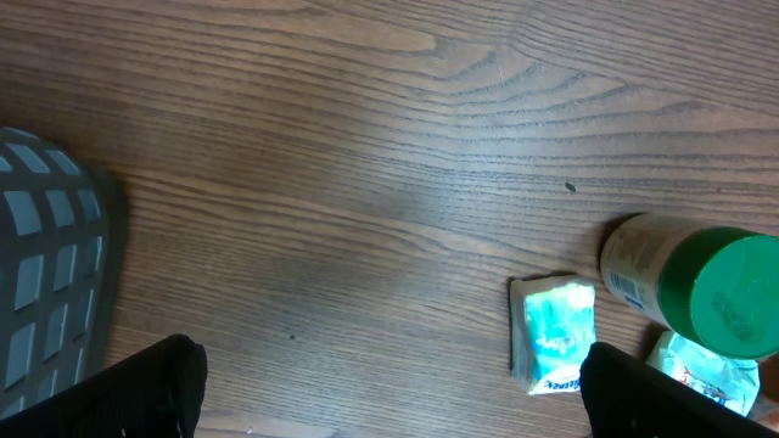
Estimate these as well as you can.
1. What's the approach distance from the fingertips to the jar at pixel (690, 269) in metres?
around 0.097 m
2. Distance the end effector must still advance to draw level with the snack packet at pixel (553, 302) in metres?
around 0.132 m
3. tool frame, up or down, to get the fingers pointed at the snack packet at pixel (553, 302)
down
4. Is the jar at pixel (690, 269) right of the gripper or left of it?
right
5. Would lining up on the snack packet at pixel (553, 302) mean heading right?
yes
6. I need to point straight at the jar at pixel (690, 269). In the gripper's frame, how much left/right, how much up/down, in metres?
right 0.153 m, down 0.038 m
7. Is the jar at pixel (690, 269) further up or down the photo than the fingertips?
up
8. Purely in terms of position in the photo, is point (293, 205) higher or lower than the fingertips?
higher
